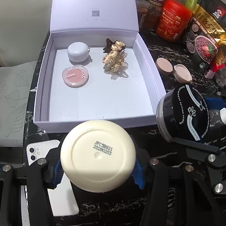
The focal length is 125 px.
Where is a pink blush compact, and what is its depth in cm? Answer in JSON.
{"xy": [75, 75], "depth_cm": 25.1}
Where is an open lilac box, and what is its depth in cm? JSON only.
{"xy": [102, 100], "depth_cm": 24.6}
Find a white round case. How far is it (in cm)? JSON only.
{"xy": [78, 52], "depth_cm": 24.6}
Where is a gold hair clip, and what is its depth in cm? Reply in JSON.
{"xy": [114, 59], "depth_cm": 24.7}
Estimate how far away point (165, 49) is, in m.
0.343
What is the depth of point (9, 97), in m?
0.524
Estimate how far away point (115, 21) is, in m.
0.249
